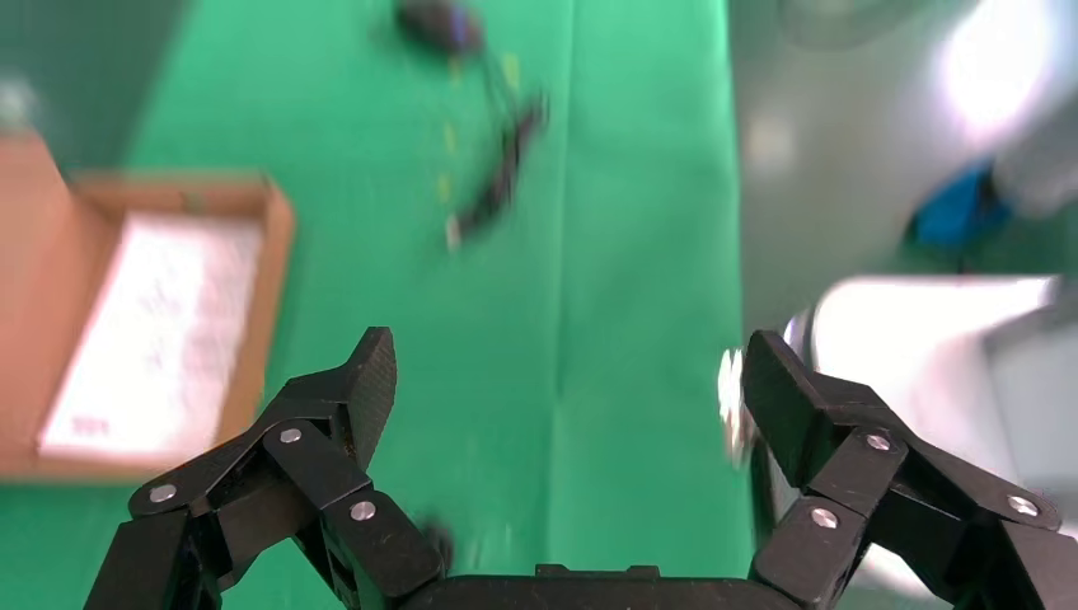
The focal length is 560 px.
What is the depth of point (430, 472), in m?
0.391
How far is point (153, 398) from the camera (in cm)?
41.7
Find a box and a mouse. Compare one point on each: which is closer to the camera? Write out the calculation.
Box: pixel (61, 219), depth ≈ 42.9 cm
Mouse: pixel (439, 24), depth ≈ 53.4 cm
Depths: 42.9 < 53.4
Answer: box
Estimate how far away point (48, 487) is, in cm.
38.9
